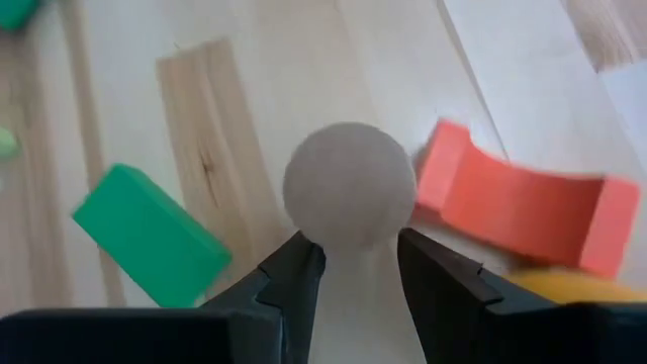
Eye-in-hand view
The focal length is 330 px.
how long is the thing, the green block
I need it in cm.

6.3 centimetres.

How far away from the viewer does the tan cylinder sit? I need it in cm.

7.4 centimetres.

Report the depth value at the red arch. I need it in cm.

11.0 centimetres.

